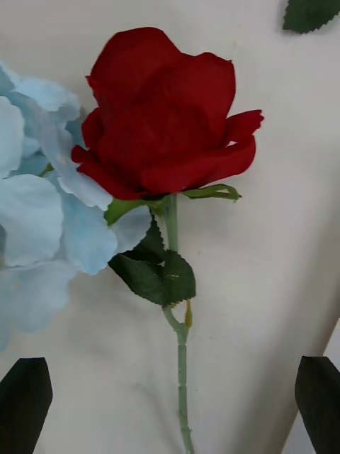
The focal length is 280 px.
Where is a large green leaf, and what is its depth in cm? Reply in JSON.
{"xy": [299, 16], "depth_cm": 16.4}
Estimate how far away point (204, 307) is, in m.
0.19
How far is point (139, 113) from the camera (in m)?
0.10
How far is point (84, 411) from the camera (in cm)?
19.1
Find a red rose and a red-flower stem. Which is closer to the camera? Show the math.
Red rose: pixel (154, 117), depth ≈ 10.6 cm
Red-flower stem: pixel (170, 213), depth ≈ 14.5 cm
Depths: 10.6 < 14.5
Closer to the camera: red rose
